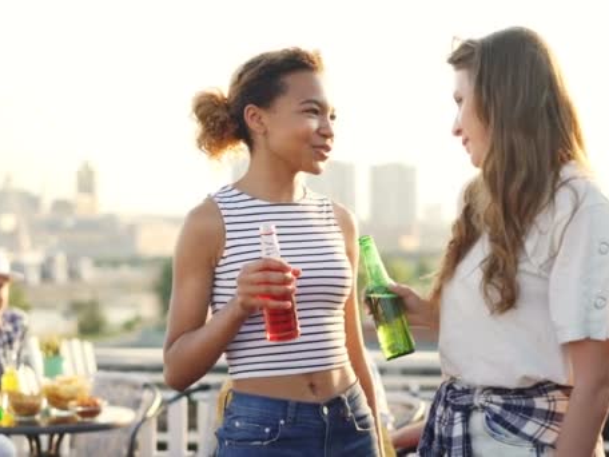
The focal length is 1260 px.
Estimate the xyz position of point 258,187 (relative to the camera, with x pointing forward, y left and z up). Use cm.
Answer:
(241, 9, 8)

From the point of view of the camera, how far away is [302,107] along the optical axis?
2.39m

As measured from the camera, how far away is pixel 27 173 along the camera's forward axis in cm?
4530

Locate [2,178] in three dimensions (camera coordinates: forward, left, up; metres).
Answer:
(45.92, 11.07, 1.83)

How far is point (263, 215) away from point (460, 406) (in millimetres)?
626

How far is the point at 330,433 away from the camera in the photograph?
2292 millimetres

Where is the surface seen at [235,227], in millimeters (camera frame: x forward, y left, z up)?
(2333, 128, 1)

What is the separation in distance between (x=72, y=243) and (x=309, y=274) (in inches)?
2151

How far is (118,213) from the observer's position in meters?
56.1

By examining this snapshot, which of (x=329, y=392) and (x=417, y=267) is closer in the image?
(x=329, y=392)

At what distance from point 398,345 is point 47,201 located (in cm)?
5038

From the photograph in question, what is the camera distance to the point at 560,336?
181 cm

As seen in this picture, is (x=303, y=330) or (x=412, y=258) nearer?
(x=303, y=330)

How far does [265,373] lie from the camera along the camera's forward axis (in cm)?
230

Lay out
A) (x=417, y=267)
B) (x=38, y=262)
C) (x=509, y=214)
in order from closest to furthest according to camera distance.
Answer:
(x=509, y=214), (x=417, y=267), (x=38, y=262)

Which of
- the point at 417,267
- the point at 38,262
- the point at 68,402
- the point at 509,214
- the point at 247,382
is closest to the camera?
the point at 509,214

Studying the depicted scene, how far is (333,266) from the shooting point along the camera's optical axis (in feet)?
7.84

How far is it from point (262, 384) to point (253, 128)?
0.50 m

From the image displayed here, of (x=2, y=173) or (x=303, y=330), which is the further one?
(x=2, y=173)

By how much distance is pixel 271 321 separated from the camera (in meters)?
2.17

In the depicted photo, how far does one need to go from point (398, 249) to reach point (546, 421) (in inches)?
1613

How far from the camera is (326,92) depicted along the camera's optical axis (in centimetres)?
244

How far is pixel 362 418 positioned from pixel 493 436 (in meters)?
0.54
